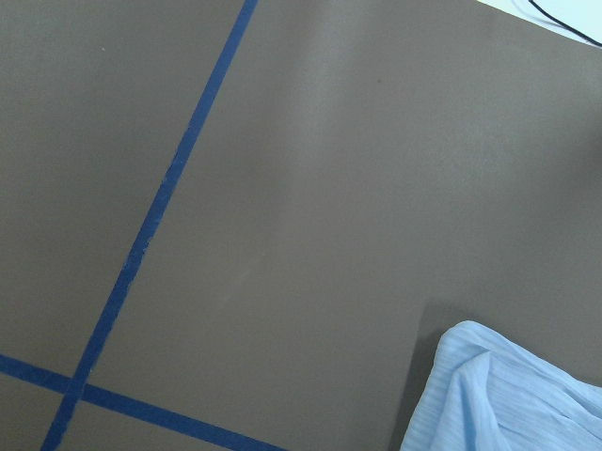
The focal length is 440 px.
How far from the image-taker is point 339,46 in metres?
0.355

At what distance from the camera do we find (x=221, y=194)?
0.308 m

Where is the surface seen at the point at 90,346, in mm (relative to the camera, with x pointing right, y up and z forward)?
(-131, -74, 271)

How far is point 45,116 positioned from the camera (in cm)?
30.4

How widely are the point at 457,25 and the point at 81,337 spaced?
14.99 inches

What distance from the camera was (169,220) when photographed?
29.9cm

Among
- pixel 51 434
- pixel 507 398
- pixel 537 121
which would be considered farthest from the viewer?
pixel 537 121

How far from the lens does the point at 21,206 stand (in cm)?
28.7

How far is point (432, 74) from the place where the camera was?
36.2 centimetres

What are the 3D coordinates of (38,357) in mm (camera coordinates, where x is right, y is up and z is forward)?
(-160, -79, 266)

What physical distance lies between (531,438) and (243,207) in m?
0.252

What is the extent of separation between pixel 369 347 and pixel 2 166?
0.901 feet

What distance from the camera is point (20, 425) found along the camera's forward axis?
25.5 centimetres

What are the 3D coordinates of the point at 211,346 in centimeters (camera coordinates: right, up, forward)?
(-5.8, -7.6, 28.2)

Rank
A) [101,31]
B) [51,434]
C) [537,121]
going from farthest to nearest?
[537,121] > [101,31] > [51,434]

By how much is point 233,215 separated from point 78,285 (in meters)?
0.109

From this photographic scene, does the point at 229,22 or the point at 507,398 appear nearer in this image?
the point at 507,398

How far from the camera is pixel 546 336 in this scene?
31.9 cm

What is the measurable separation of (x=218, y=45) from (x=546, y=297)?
12.34 inches

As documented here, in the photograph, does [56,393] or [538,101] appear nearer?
[56,393]

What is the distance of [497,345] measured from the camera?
300 mm

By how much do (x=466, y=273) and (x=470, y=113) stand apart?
134 mm
